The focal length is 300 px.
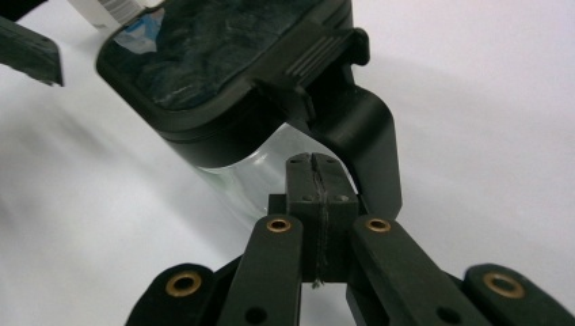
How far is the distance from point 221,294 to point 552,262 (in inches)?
4.89

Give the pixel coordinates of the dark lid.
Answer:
(224, 55)

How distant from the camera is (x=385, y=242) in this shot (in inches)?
2.54

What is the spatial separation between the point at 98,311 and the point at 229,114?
13.5cm

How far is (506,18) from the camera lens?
6.99 inches

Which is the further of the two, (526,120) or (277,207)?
(526,120)

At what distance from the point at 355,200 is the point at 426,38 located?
0.519 feet

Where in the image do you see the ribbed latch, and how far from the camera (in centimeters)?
(319,57), 8.1 centimeters

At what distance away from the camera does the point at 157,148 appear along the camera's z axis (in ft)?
0.650

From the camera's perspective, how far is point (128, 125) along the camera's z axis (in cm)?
22.0

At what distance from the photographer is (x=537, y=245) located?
0.114 metres

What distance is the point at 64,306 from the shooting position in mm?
155

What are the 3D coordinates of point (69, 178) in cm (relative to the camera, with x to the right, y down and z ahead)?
(-15.3, 1.1, 20.7)

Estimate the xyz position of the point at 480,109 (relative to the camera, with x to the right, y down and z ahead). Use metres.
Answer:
(0.099, -0.027, 0.150)

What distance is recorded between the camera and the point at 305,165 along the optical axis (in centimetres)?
9.6

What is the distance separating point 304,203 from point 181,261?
10.2cm

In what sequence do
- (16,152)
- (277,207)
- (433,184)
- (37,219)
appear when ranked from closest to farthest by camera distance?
(277,207) < (433,184) < (37,219) < (16,152)

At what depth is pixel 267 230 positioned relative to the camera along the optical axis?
0.069 metres

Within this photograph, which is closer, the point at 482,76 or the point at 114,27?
the point at 482,76
